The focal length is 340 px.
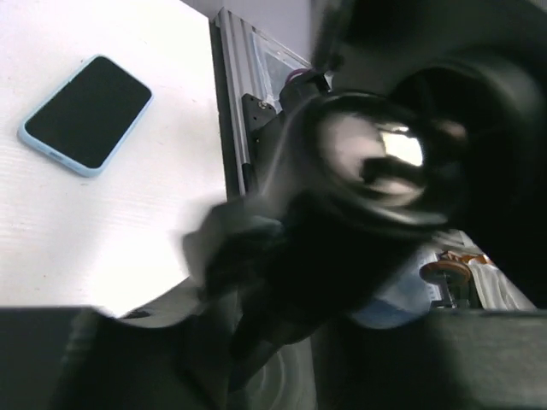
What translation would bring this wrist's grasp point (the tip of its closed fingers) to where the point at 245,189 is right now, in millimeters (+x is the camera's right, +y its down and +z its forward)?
(-39, -46, 310)

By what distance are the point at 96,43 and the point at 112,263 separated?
0.874 feet

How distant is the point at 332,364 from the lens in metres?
0.070

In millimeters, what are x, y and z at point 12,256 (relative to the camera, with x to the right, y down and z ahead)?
(-202, 36, 254)

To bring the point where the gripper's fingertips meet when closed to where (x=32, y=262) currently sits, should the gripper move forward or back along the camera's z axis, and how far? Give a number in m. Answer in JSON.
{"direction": "forward", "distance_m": 0.112}

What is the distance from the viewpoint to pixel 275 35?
27.48 inches

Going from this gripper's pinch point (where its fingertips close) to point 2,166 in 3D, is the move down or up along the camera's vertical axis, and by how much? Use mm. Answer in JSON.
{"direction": "up", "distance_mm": 53}

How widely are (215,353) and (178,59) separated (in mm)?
484

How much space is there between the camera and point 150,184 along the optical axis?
0.364 meters

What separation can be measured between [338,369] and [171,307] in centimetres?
4.0

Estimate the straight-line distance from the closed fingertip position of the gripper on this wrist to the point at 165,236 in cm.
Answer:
23.3

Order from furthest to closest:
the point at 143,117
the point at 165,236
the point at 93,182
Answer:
the point at 143,117 → the point at 165,236 → the point at 93,182

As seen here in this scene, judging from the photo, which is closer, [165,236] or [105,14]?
[165,236]

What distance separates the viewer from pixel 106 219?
31.6cm

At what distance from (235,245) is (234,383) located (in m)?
0.071

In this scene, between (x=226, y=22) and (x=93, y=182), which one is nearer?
(x=93, y=182)

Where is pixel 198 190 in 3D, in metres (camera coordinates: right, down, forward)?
(-0.093, -0.024, 0.407)

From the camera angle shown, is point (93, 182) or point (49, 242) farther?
point (93, 182)

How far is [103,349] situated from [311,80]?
1.424 ft

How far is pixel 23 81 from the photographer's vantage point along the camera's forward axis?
12.35 inches

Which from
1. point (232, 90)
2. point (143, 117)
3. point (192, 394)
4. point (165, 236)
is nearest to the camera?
point (192, 394)

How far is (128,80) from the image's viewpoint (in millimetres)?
388

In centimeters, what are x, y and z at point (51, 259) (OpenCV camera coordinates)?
(-18.3, 4.0, 27.1)

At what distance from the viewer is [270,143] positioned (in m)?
0.483

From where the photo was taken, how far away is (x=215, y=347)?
0.278 feet

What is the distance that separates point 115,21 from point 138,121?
6.10 inches

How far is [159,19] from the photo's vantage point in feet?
1.592
